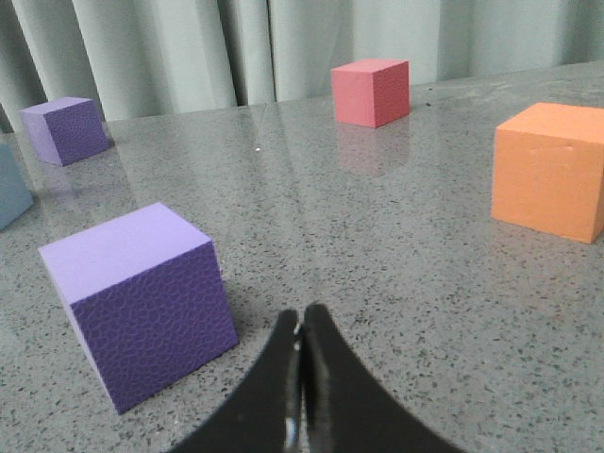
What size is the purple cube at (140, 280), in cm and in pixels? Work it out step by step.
Real size ~ 8.4 cm
Edges: (112, 219), (185, 376)
Apparent size = sqrt((185 - 112)**2 + (376 - 219)**2) = 173 px
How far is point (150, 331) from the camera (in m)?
0.199
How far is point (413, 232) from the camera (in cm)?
30.5
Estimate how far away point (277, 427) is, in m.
0.067
